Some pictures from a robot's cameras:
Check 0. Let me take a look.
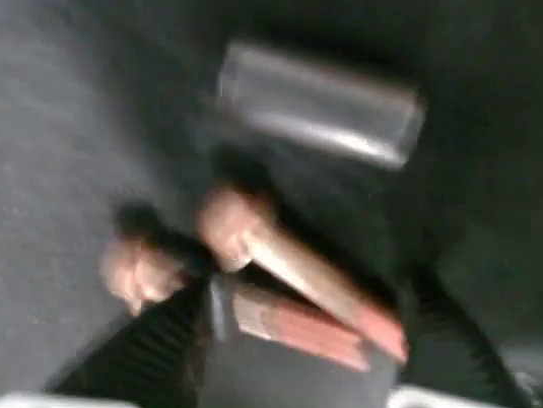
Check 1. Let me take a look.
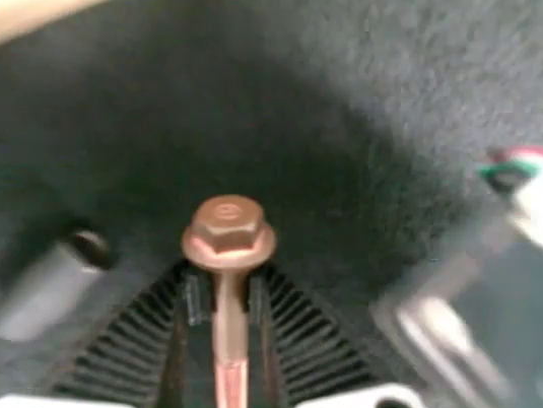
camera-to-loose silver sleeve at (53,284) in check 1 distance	13.9cm
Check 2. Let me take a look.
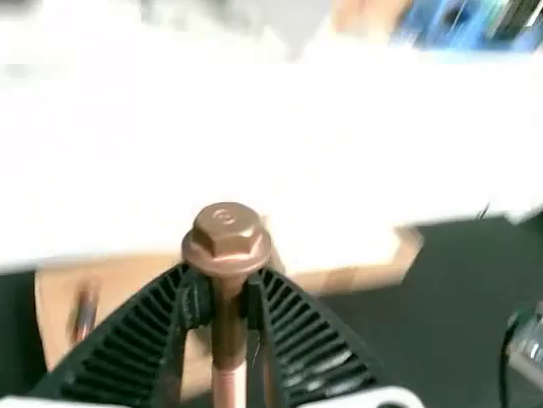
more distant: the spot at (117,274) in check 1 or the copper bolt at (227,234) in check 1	the spot at (117,274) in check 1
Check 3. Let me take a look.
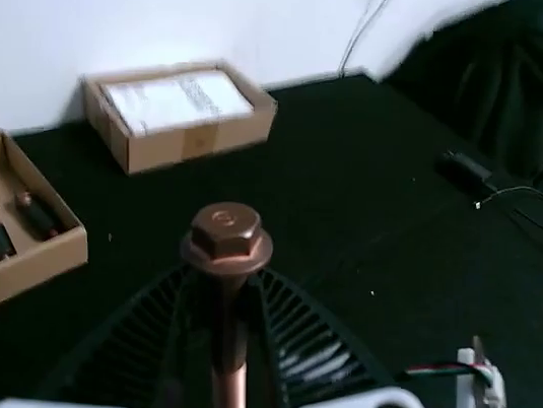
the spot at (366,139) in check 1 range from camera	13.1cm
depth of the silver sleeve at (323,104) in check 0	8.3cm
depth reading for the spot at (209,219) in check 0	11.4cm
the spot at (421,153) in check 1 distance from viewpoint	13.2cm
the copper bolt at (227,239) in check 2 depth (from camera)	11.3cm
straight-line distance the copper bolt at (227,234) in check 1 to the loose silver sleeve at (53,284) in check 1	6.6cm
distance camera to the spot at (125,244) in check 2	61.3cm
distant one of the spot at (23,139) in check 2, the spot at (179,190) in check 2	the spot at (179,190) in check 2
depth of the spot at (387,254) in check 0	11.2cm
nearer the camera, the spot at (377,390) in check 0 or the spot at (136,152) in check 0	the spot at (136,152) in check 0
